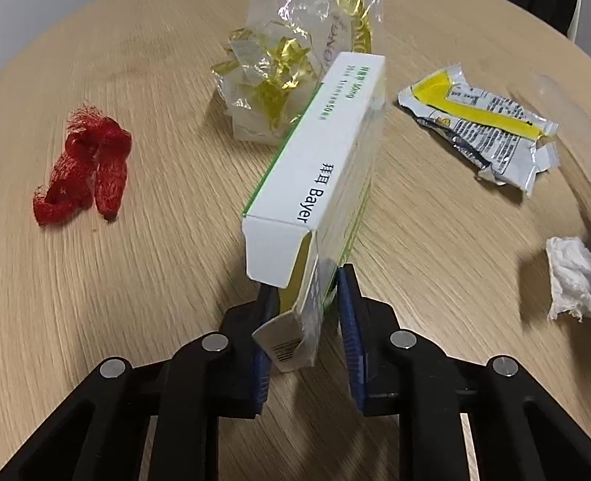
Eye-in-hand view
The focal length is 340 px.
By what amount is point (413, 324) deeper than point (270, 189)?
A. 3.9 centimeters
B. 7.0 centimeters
A. 3.9 centimeters

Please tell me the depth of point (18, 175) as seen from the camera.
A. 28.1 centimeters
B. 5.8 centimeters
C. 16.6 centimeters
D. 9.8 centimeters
C. 16.6 centimeters

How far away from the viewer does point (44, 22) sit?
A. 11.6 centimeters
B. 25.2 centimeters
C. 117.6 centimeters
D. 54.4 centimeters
D. 54.4 centimeters

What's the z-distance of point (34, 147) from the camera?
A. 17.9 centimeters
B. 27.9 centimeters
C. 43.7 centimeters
A. 17.9 centimeters

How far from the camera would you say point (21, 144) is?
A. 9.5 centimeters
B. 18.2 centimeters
B. 18.2 centimeters

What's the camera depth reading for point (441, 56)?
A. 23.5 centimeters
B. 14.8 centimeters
A. 23.5 centimeters

